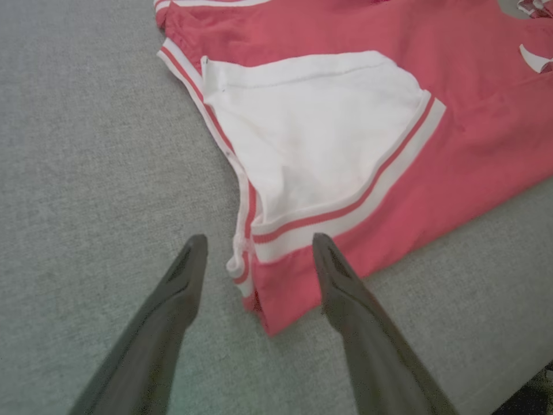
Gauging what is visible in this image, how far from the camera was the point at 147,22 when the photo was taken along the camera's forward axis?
20.3 centimetres

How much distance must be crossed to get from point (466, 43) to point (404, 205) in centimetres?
21.6

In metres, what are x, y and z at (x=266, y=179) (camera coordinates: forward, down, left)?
(0.120, -0.012, 0.004)

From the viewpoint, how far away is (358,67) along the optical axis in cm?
19.5

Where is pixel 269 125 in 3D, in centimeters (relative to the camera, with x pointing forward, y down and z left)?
(15.4, -4.4, 0.4)

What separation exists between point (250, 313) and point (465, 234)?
13.6 cm

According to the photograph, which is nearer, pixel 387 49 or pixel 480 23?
pixel 387 49

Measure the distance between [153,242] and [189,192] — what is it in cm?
3.1

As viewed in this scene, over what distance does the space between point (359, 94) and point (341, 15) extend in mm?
112

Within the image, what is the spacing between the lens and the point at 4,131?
133 millimetres

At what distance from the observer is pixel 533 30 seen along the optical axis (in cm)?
33.6

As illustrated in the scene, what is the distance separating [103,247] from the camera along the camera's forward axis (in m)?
0.117

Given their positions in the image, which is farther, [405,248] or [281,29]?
[281,29]

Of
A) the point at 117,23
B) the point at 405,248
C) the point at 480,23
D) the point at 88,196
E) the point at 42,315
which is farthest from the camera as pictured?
the point at 480,23

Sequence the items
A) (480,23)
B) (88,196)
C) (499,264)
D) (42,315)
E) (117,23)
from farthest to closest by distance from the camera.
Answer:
(480,23)
(117,23)
(499,264)
(88,196)
(42,315)

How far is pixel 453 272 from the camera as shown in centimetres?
15.7

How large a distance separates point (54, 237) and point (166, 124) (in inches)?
3.16

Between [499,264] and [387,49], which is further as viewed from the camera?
[387,49]

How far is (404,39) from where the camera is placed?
0.240m

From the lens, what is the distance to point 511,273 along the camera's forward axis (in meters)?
0.168

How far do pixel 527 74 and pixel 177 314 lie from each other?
1.179 feet

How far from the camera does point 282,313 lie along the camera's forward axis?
0.377 ft

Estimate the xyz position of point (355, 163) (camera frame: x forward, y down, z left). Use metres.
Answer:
(0.151, -0.023, -0.041)
